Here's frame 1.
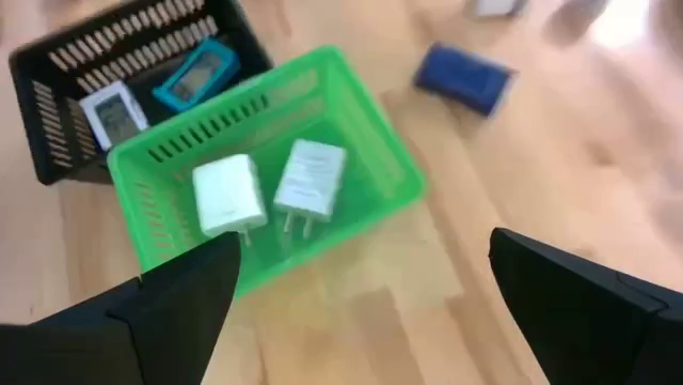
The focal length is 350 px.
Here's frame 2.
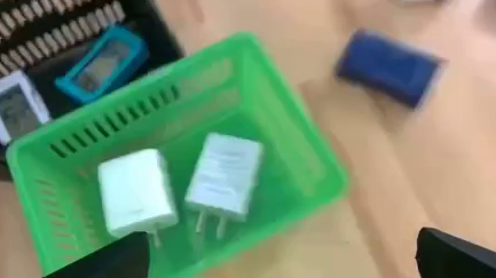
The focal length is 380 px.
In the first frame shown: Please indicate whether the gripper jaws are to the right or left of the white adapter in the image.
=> right
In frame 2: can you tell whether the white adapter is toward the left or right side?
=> left
